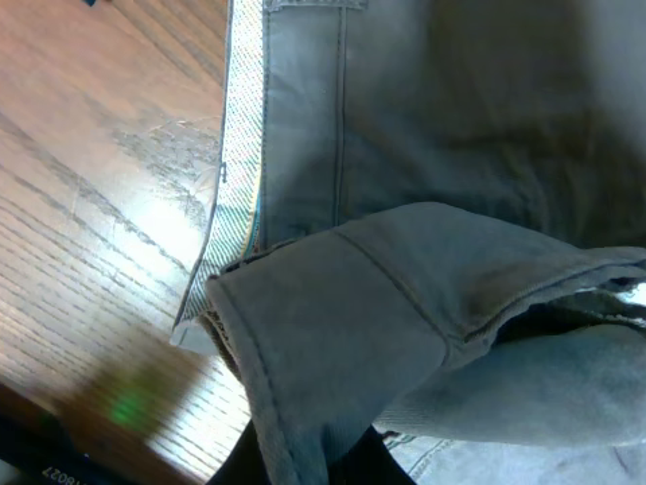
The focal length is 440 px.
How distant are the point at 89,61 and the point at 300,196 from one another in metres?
0.11

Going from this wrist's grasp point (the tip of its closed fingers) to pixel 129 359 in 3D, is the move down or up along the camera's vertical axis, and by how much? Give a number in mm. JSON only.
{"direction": "down", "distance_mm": 29}

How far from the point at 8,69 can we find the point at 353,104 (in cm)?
15.7

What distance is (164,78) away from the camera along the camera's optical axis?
0.651 ft

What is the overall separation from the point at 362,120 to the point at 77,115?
0.13 meters

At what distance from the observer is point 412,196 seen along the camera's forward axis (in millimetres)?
214

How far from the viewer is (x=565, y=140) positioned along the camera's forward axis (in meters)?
0.22

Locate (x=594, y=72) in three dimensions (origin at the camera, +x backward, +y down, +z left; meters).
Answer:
(-0.209, -0.080, -0.128)

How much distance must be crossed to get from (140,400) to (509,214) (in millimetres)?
219

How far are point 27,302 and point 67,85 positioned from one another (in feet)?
0.36

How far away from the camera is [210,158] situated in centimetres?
20.9

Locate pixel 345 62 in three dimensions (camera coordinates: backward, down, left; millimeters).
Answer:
(-201, -82, -10)

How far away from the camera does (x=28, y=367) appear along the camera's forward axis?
227 mm

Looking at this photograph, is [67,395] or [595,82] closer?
[595,82]

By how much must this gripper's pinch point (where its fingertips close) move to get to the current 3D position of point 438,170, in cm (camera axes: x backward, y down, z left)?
(-11.8, -6.9, -6.0)

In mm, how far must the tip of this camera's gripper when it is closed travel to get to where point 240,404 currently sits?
165

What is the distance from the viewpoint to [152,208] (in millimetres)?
213

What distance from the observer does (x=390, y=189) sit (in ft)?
0.70

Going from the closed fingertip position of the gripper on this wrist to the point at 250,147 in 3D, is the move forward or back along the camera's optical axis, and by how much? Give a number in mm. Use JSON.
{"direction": "forward", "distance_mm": 112}

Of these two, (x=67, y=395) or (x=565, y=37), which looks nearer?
(x=565, y=37)

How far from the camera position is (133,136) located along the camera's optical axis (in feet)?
0.67

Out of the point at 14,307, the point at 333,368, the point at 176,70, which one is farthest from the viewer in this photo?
the point at 14,307

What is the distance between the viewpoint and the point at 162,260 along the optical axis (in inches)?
8.64

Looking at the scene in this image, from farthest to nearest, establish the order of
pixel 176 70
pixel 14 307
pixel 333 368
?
1. pixel 14 307
2. pixel 176 70
3. pixel 333 368

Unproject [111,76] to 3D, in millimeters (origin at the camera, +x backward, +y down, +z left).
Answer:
(-196, -76, 97)

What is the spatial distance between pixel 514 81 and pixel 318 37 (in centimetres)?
9.5

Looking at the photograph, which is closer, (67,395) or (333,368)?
(333,368)
